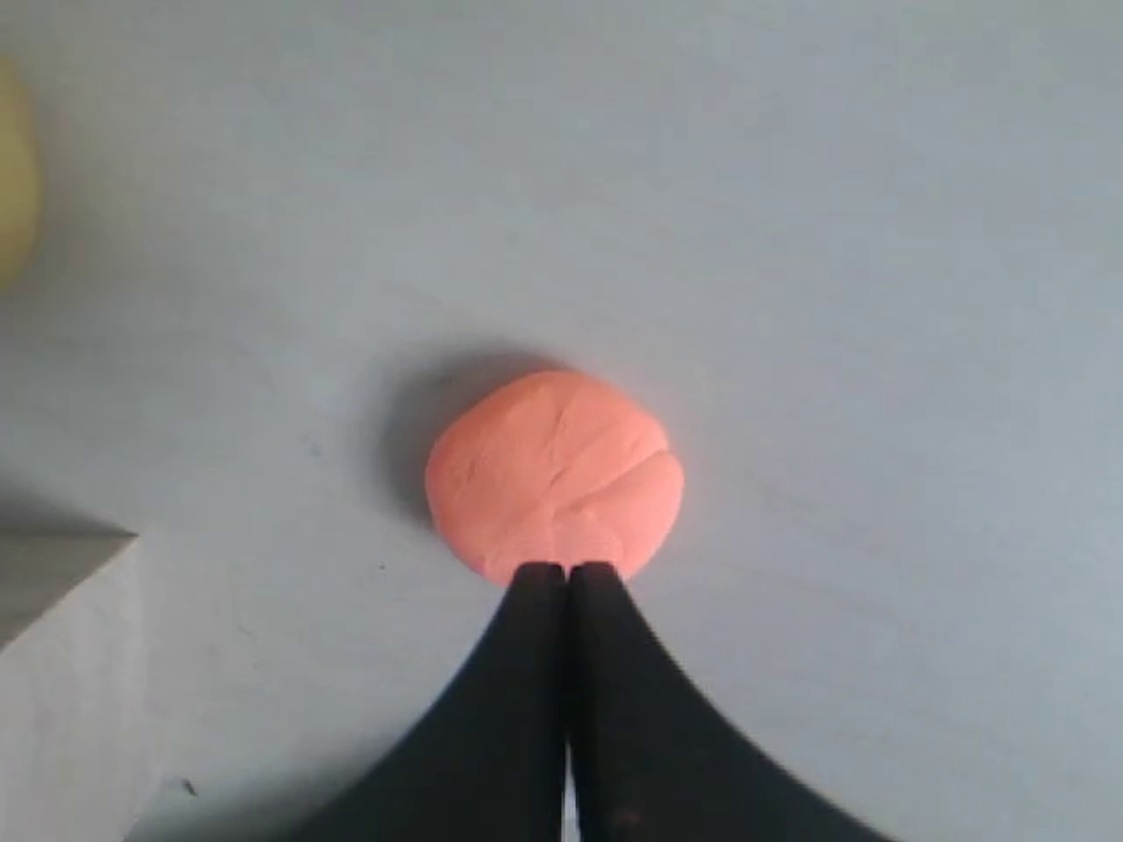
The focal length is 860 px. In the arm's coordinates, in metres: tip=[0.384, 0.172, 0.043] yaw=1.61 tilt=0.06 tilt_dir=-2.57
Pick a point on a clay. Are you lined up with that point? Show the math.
Clay: at (558, 472)
Spot straight below the gripper: (572, 478)
Error right in the image ≈ -0.002 m
Error up in the image ≈ 0.001 m
Image right, in the arm's axes = (cos(yaw), sin(yaw)) = (cos(1.61), sin(1.61)) = (-0.039, 0.999)
Image up, in the arm's axes = (-sin(yaw), cos(yaw)) = (-0.999, -0.039)
Move = error right · image right + error up · image up = -0.002 · (-0.039, 0.999) + 0.001 · (-0.999, -0.039) = (-0.001, -0.002) m
Goal = tip + move = (0.384, 0.172) + (-0.001, -0.002) = (0.383, 0.170) m
Distance to move = √((-0.001)² + (-0.002)²) = 0.002 m
Lined up (within 0.02 m)? 0.002 < 0.02, so yes
